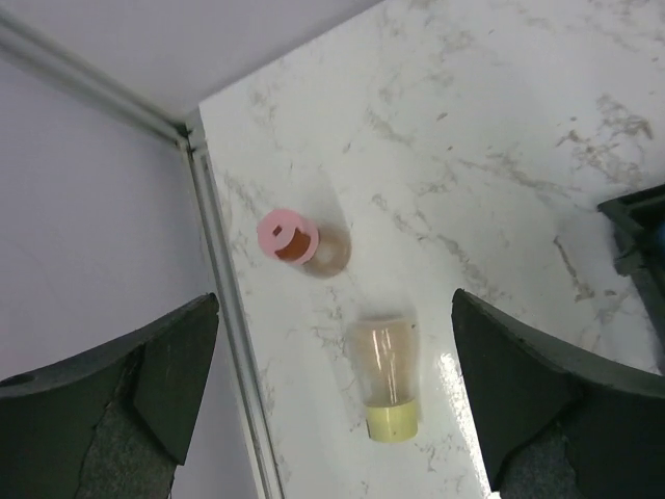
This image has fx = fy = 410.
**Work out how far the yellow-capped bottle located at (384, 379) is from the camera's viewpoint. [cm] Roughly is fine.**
About 37 cm.

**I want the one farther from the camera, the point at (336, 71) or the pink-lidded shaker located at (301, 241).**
The point at (336, 71) is further away.

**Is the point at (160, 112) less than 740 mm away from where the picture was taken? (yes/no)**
Yes

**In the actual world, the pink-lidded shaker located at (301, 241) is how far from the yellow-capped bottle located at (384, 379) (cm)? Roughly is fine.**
15 cm

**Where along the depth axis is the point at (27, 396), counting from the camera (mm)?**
It's about 61 mm away.

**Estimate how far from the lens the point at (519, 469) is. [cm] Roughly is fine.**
About 9 cm from the camera.

